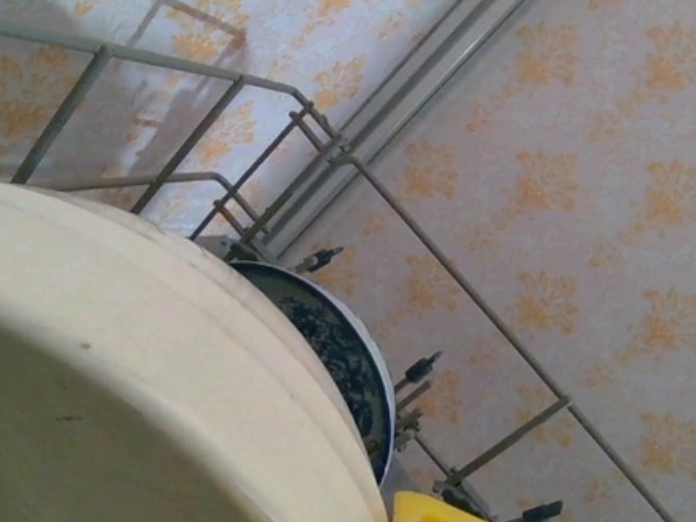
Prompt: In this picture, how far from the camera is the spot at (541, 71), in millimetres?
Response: 475 millimetres

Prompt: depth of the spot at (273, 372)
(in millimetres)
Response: 68 millimetres

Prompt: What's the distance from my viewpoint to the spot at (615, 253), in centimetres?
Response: 46.1 centimetres

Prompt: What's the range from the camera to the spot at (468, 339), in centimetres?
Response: 51.4 centimetres

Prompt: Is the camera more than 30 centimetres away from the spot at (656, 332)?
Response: yep

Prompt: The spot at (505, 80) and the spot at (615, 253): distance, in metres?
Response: 0.158 metres

